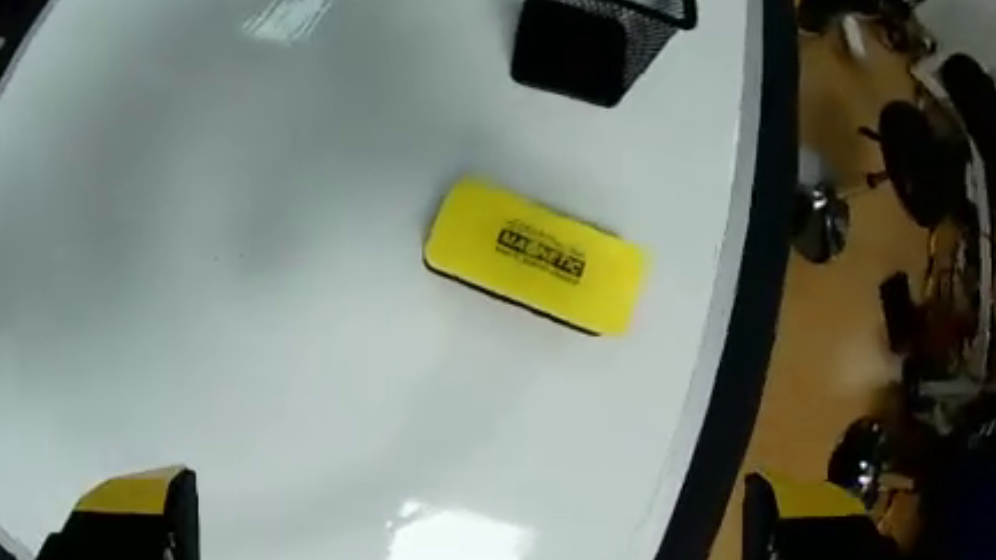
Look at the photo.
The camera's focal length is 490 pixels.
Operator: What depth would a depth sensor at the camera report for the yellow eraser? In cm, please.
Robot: ~23.9cm
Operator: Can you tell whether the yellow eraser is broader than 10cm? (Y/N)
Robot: N
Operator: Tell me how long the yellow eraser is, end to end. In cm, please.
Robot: ~11.0cm
